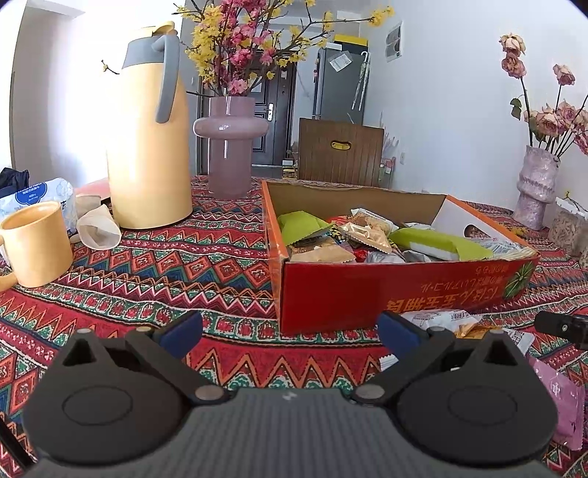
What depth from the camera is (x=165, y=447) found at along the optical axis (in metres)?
0.04

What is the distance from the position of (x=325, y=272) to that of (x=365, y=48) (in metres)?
3.36

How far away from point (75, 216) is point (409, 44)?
227.8 centimetres

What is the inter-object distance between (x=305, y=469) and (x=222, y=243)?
0.33 m

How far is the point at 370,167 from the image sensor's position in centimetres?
121.5

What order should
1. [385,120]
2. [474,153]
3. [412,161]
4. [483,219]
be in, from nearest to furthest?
[483,219], [474,153], [412,161], [385,120]

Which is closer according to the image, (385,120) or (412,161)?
(412,161)

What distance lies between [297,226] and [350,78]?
10.027 feet

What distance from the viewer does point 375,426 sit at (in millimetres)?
46

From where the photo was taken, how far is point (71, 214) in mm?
310

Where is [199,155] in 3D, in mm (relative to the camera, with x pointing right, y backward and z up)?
(-1190, -3296, 1161)

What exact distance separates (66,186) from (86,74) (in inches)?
121.66

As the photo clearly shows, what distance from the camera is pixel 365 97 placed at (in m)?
2.71

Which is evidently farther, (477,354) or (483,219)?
(483,219)

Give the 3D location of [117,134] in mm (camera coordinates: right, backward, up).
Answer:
(-243, -305, 155)

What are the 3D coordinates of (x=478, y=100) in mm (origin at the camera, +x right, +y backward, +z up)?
(892, -944, 690)

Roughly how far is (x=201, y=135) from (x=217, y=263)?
29.0 cm

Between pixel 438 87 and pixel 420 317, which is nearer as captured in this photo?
pixel 420 317

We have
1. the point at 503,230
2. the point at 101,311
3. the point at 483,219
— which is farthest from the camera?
the point at 483,219

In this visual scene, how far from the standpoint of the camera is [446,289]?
217mm

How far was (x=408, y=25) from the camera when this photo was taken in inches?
57.88

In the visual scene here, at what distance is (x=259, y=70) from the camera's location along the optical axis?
43.7 centimetres

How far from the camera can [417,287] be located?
20.9 centimetres
